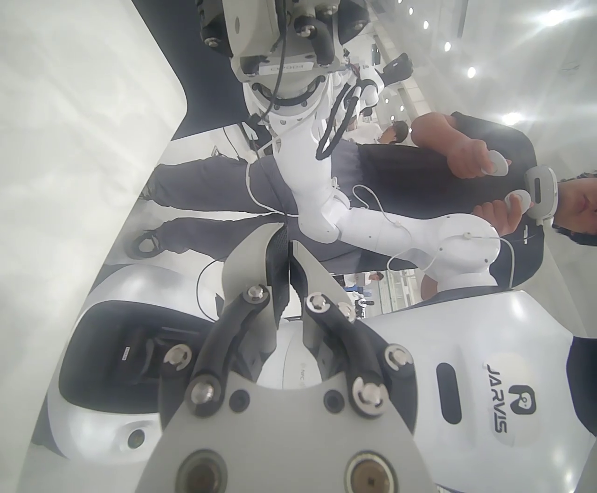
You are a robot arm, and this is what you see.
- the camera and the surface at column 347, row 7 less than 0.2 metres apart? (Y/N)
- Y
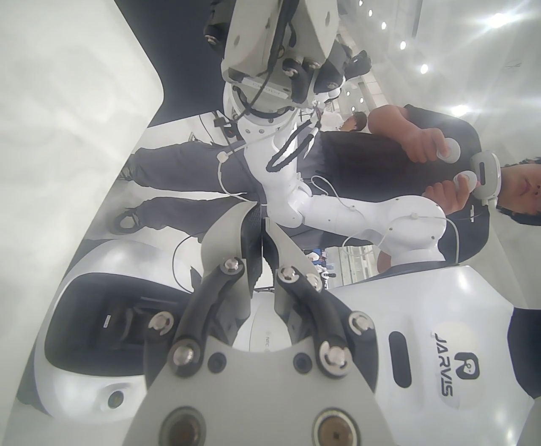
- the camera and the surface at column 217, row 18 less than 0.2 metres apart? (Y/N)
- Y
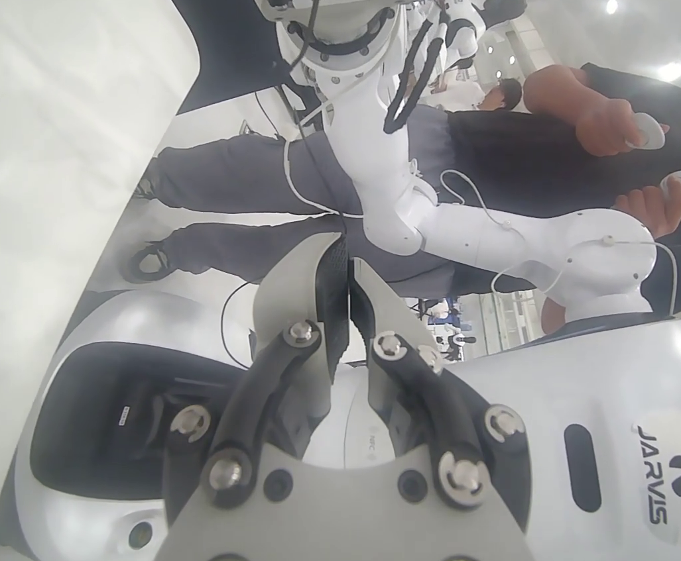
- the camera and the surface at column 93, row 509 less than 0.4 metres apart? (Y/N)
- N
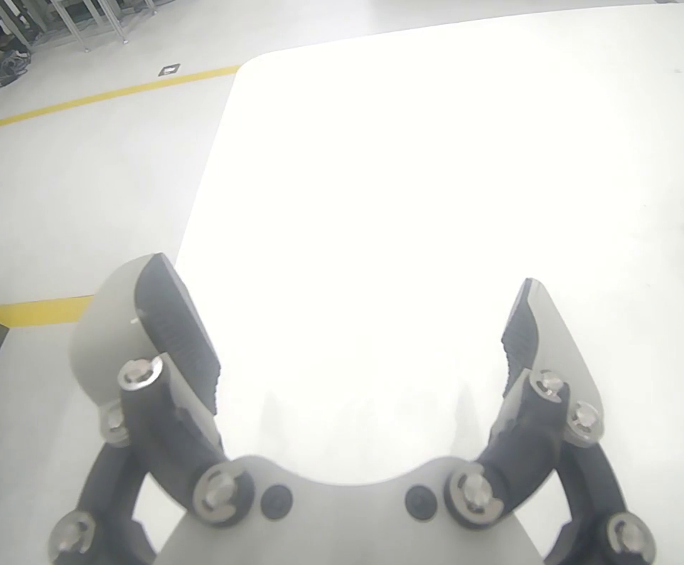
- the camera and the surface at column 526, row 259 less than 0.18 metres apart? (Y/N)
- N
